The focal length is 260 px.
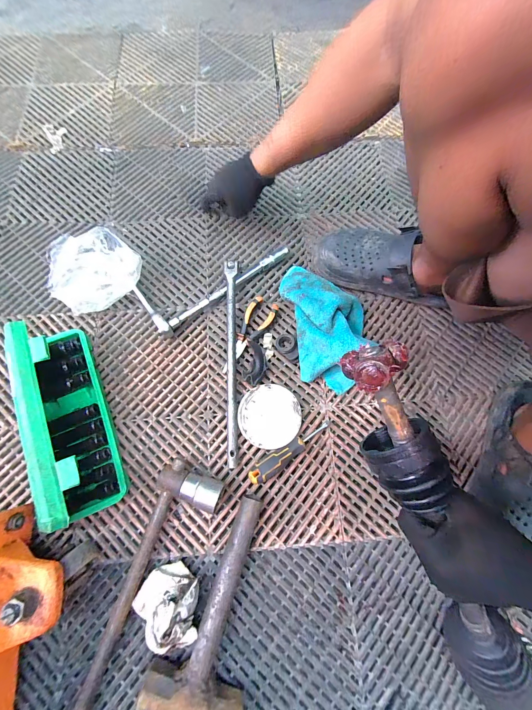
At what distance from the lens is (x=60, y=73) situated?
635 mm

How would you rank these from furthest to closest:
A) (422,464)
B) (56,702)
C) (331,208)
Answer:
(331,208), (56,702), (422,464)

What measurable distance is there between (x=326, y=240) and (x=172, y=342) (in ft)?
1.091

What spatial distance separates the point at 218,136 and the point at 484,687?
1004mm

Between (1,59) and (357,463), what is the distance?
1.229m

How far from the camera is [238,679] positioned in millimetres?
352

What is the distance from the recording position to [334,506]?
407 mm

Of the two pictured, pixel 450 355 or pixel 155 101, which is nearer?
pixel 450 355

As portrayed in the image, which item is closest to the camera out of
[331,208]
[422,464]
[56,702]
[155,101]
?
[422,464]

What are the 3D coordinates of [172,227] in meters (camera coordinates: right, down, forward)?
(-0.192, -0.261, 0.538)

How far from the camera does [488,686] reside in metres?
0.293

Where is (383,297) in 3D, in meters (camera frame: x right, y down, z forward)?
(0.227, -0.112, 0.508)

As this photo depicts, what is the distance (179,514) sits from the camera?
407mm

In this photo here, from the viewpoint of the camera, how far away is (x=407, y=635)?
36.5 centimetres

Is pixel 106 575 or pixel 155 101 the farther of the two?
pixel 155 101

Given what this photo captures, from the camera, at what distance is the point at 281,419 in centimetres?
43.4

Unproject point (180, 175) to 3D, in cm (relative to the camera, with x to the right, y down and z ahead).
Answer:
(-18.6, -39.1, 57.2)

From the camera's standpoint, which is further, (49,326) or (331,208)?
(331,208)

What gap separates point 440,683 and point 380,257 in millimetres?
615

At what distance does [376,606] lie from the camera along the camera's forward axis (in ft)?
1.226

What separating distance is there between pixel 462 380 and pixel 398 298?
0.606 ft

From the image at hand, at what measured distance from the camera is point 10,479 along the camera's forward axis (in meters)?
0.408

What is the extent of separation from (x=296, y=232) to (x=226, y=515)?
539 millimetres
